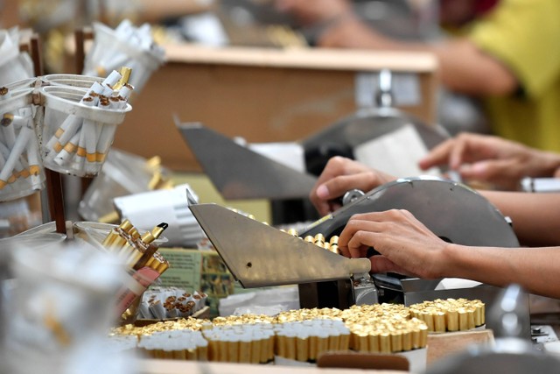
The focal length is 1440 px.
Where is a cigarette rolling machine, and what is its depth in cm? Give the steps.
Location: (353, 274)
Edge pixels: (221, 256), (510, 229)
Span in pixels = sqrt((510 - 221)^2 + (256 - 229)^2) = 290 px
Actual span: about 30.2 cm
Depth = focal length * actual span / span in pixels = 1440 * 30.2 / 290 = 150.0 cm
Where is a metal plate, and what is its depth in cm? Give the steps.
Location: (270, 251)
Edge pixels: (193, 215), (368, 271)
Span in pixels = sqrt((368 - 193)^2 + (271 - 215)^2) = 184 px
Actual span: about 19.0 cm
Depth = focal length * actual span / span in pixels = 1440 * 19.0 / 184 = 148.7 cm
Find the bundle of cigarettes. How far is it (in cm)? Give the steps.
Location: (85, 126)
Edge pixels: (52, 169), (129, 68)
Span in pixels = sqrt((129 - 52)^2 + (169 - 68)^2) = 127 px
Actual span: about 12.7 cm
Depth = focal length * actual span / span in pixels = 1440 * 12.7 / 127 = 144.0 cm
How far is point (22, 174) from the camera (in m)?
1.467
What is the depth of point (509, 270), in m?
1.507
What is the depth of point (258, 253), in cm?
148.9
